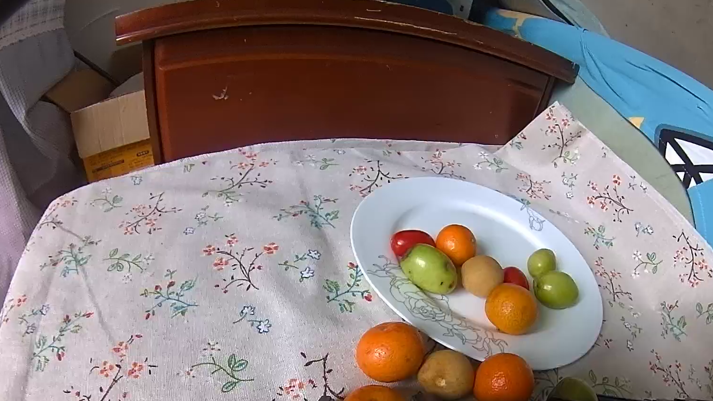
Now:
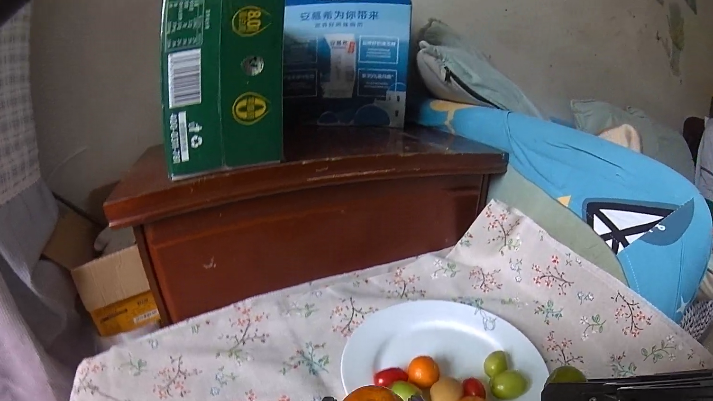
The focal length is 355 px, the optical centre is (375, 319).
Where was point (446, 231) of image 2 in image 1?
[498, 126]
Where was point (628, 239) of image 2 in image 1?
[703, 176]
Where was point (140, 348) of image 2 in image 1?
[120, 184]
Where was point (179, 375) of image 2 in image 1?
[155, 212]
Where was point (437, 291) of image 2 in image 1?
[479, 181]
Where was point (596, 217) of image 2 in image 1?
[669, 146]
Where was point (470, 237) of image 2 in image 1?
[523, 139]
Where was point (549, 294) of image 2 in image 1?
[602, 218]
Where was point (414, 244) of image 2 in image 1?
[459, 129]
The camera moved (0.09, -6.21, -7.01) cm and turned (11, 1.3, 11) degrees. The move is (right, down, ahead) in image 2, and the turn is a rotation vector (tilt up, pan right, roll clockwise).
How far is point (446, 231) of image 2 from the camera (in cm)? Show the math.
In image 1: (498, 126)
Lens distortion: too large to triangulate
Depth ~ 48.7 cm
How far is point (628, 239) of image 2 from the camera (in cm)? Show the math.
In image 1: (703, 176)
Lens distortion: too large to triangulate
Depth ~ 31.0 cm
